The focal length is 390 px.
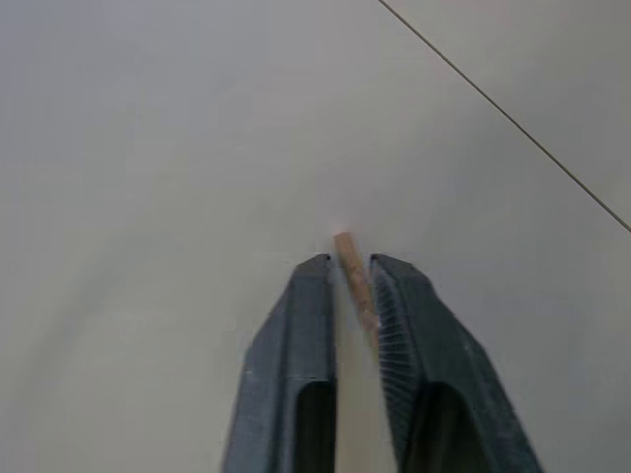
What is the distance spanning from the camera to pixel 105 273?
103 millimetres

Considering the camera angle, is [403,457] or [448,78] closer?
[403,457]

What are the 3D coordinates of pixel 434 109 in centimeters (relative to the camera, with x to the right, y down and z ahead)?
(3.7, -3.9, 11.9)

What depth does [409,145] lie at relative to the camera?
0.12 meters

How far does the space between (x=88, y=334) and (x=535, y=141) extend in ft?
0.46

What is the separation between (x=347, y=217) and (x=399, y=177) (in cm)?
1.9

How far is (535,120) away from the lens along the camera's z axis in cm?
12.1

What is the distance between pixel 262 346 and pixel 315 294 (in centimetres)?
1.5

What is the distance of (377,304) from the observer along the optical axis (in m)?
0.09

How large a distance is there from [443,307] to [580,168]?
82 millimetres

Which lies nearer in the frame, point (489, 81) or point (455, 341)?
point (455, 341)

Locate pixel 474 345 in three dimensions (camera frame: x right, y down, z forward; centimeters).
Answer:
(2.8, 1.9, 6.8)

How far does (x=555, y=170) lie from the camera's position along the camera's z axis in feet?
0.39

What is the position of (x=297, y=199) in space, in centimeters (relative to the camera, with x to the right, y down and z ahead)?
(-0.5, -1.1, 10.9)

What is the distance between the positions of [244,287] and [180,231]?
23 mm

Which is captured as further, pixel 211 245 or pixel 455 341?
pixel 211 245

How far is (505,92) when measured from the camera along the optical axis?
122 millimetres

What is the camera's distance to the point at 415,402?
62mm

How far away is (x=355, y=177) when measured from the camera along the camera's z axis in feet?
0.36

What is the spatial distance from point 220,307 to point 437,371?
0.06 meters

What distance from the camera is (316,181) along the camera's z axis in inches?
4.35
